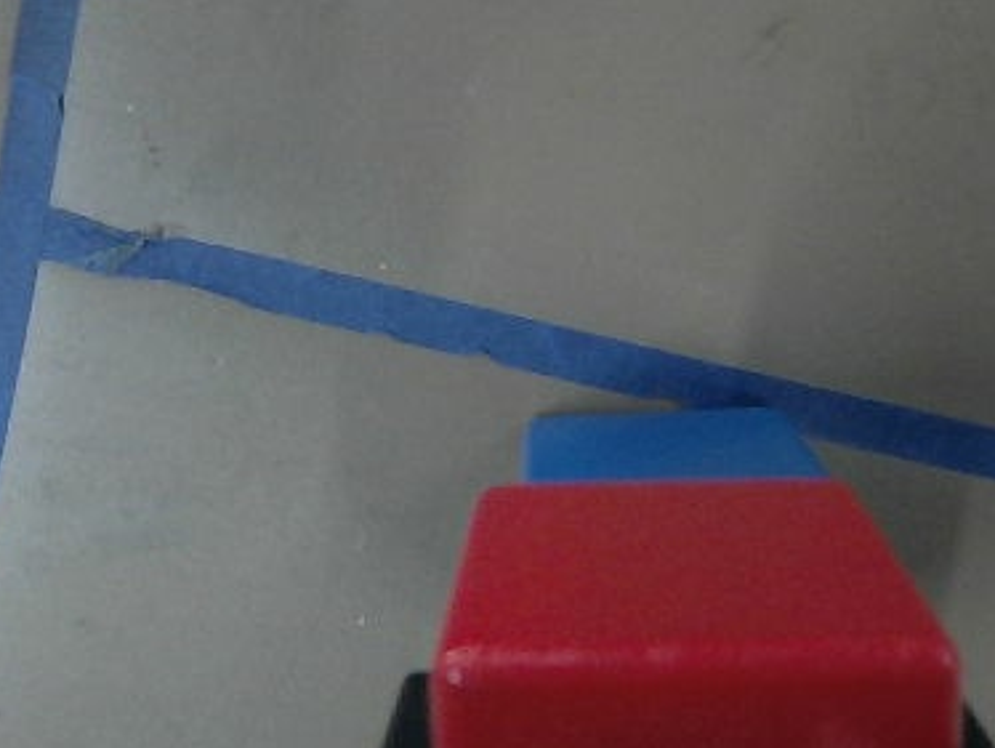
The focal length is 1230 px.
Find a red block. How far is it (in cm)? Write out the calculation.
Pixel: (695, 682)
Edge pixels: (432, 704), (959, 704)
Span in pixels = 959 - 432 = 527 px
Physical span: about 5.1 cm
Distance = focal length * physical span / span in pixels = 1230 * 5.1 / 527 = 11.9 cm
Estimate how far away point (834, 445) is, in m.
0.23
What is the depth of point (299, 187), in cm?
22.2
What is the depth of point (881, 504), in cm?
23.6
